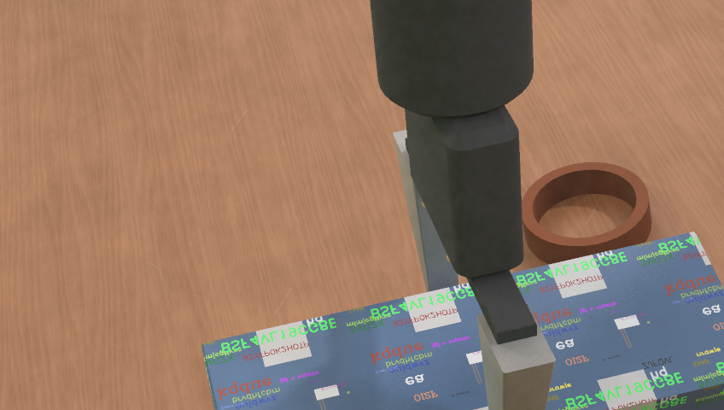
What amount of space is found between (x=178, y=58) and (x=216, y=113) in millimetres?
107

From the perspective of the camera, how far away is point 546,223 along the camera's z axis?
1.171 meters

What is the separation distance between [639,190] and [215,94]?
1.404 ft

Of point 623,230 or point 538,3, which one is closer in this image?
point 623,230

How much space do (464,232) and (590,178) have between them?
66.1cm

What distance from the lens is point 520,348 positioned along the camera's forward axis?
527 millimetres

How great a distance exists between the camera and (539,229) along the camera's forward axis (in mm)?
1132

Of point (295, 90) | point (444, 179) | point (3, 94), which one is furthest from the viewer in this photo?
point (3, 94)

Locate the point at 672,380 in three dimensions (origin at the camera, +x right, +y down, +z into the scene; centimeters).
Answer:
(11.8, 6.7, 59.4)

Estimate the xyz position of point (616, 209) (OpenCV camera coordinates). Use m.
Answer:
(0.191, 0.004, 1.167)

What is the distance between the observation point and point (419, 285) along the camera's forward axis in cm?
114.8

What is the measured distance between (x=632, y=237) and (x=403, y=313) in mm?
529

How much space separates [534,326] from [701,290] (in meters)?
0.121

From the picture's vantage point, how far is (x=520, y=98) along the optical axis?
4.254ft

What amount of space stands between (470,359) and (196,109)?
0.813 m

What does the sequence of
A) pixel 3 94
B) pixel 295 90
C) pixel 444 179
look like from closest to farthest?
pixel 444 179
pixel 295 90
pixel 3 94

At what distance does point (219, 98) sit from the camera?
4.554 ft

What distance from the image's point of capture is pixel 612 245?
3.646 feet

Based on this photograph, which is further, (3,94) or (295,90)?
(3,94)

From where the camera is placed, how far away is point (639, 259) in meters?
0.632

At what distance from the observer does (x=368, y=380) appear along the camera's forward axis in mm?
599

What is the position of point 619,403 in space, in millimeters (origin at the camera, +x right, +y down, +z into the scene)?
(97, 75, 589)
